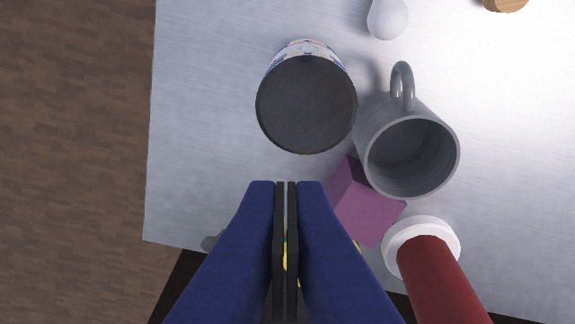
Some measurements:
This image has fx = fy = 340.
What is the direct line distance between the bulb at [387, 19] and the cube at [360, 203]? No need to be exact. 17 cm
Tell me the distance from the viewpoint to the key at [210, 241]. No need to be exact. 43 cm
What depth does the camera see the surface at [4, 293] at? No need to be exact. 161 cm
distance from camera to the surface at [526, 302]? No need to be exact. 46 cm
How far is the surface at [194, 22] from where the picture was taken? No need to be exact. 32 cm
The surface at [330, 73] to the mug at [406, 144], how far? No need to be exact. 17 cm
